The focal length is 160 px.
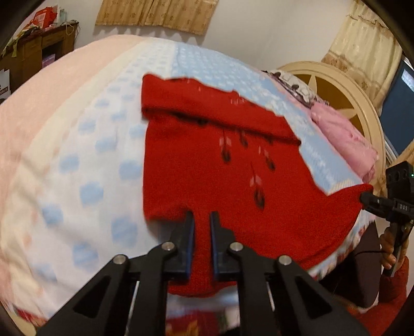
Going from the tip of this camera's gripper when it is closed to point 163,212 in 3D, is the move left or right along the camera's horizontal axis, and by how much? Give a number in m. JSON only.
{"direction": "left", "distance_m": 0.040}

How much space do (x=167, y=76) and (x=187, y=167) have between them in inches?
13.78

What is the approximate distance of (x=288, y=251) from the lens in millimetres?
175

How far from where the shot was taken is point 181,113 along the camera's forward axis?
256mm

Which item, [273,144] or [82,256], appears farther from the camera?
[273,144]

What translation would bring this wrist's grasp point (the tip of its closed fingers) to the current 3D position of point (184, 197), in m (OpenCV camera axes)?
(-0.020, -0.011, 0.049)

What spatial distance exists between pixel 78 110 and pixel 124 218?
224mm

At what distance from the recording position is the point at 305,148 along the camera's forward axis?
412 mm

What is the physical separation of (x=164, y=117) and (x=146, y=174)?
0.353 ft

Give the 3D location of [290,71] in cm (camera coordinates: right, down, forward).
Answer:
(104.8, -124.0, 135.8)

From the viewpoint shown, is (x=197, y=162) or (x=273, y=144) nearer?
(x=197, y=162)

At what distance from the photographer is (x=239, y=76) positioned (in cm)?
67.0

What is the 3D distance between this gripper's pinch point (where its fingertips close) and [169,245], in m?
0.055

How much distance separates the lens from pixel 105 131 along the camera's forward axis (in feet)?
0.658

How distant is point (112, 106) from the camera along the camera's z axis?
24.0cm

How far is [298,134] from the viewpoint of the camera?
47.1cm

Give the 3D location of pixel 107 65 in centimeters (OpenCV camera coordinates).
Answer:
(-30.7, -35.8, 34.7)

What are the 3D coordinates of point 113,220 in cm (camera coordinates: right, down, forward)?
(-9.9, 5.0, 15.0)

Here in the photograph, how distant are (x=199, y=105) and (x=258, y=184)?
0.586 feet

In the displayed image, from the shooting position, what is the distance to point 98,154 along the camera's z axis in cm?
17.6

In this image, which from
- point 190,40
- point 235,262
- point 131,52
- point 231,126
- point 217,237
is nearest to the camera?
point 235,262

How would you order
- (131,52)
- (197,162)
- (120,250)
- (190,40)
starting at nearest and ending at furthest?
1. (120,250)
2. (197,162)
3. (131,52)
4. (190,40)

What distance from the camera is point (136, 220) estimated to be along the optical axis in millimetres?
160

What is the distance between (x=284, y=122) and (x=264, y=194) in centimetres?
31.2

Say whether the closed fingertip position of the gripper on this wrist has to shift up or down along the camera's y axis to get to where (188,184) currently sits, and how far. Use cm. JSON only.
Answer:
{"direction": "up", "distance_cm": 2.4}

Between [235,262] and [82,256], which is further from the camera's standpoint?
[82,256]

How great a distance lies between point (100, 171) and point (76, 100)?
0.198m
